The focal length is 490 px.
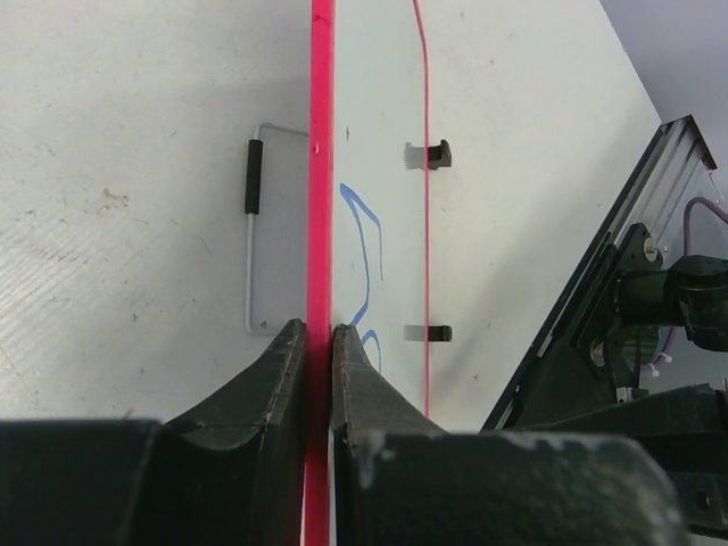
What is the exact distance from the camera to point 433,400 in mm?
426

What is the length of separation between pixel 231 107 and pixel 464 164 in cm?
22.4

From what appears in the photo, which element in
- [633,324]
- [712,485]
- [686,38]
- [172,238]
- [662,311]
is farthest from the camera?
[686,38]

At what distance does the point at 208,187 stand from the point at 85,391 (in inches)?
5.90

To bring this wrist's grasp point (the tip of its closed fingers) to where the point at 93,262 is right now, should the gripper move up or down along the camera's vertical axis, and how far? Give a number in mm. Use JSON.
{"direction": "up", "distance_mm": 25}

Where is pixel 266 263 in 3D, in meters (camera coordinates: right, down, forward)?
(-0.070, -0.007, 0.349)

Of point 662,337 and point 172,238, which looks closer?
point 172,238

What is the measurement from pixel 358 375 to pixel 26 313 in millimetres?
254

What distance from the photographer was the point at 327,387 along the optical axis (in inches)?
5.09

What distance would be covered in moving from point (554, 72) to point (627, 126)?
14.3 centimetres

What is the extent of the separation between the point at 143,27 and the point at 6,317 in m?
0.200

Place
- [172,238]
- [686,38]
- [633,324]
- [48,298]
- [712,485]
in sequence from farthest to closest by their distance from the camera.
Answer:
1. [686,38]
2. [633,324]
3. [172,238]
4. [48,298]
5. [712,485]

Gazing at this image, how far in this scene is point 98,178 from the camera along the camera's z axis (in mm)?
292

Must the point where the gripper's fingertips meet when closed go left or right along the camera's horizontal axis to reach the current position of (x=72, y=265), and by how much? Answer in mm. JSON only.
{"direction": "left", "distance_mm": 160}

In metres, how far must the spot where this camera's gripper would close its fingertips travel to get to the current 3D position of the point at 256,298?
0.205

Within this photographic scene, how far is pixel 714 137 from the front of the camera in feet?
2.322

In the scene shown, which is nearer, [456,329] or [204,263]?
[204,263]

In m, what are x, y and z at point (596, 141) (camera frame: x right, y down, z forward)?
(0.270, -0.153, 0.585)

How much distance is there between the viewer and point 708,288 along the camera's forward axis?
0.459 m

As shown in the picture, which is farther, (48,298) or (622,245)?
(622,245)

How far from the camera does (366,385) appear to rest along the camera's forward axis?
3.71 inches

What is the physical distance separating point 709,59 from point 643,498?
30.82 inches

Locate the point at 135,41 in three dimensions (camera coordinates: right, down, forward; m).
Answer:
(-0.147, -0.149, 0.310)

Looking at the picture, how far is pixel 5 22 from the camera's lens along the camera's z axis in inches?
10.67

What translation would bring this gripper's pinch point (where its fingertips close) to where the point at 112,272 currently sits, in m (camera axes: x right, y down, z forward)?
(-0.142, -0.019, 0.145)

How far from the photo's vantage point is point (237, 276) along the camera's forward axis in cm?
33.7

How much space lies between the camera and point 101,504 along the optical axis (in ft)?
0.096
